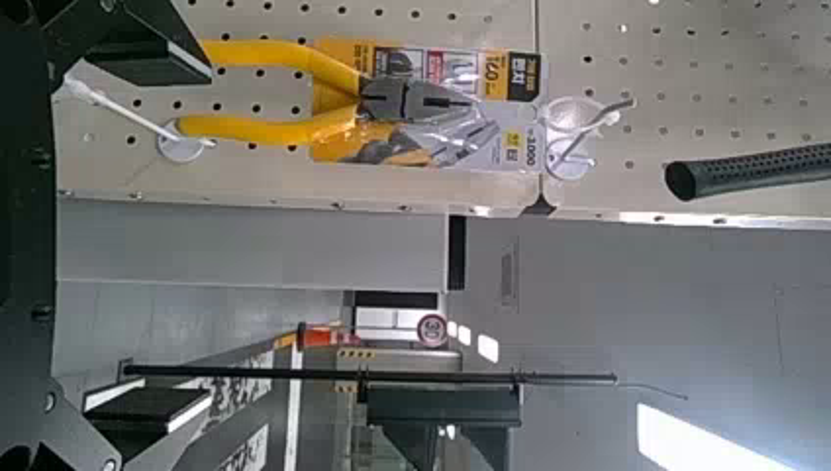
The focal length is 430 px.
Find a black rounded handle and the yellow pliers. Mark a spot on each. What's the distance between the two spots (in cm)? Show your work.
Black rounded handle: pixel (702, 179), depth ≈ 22.4 cm
Yellow pliers: pixel (385, 101), depth ≈ 22.9 cm
Difference in the image plane ≈ 17.5 cm
Depth difference = 22.9 − 22.4 = 0.5 cm
Total distance = √(difference in the image plane² + depth difference²) = √(17.5² + 0.5²) = 17.5 cm
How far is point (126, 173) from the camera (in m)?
0.30
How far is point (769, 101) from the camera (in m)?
0.34
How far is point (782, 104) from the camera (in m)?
0.34
